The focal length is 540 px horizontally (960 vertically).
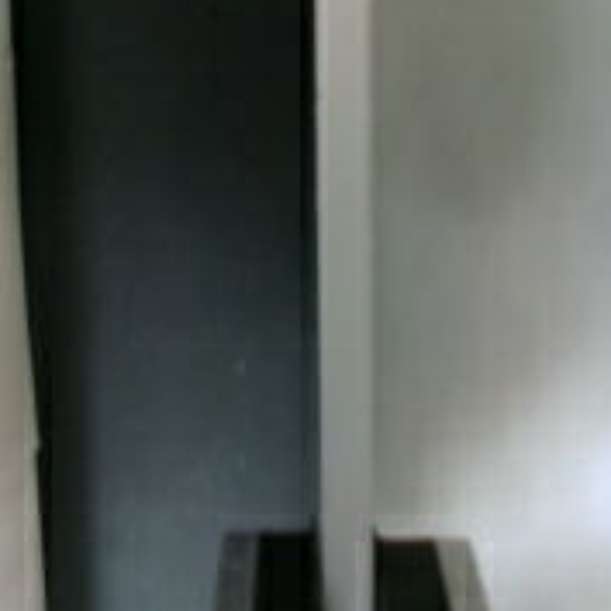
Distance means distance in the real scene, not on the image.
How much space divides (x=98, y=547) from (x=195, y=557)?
2.4 cm

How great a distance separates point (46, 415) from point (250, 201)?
5.6 centimetres

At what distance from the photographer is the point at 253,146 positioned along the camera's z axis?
0.117m

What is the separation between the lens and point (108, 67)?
119 mm

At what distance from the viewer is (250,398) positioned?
122 millimetres

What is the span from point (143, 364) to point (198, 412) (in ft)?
0.046

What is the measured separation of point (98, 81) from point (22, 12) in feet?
0.062

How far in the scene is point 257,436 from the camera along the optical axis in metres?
0.122

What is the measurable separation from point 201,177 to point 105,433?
0.041 metres

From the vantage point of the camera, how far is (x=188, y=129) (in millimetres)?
118

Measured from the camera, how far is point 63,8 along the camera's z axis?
0.391 ft

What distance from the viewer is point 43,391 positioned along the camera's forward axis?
0.128 metres

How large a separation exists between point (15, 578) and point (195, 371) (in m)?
0.047

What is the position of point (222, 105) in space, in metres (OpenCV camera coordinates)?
(-0.018, -0.024, 0.117)

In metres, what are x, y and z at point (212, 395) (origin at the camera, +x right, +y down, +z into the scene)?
(-0.021, 0.011, 0.123)

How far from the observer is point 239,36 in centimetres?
11.5

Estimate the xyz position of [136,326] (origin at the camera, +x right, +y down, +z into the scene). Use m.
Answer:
(-0.038, 0.003, 0.124)

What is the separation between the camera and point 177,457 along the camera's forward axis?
4.92 inches
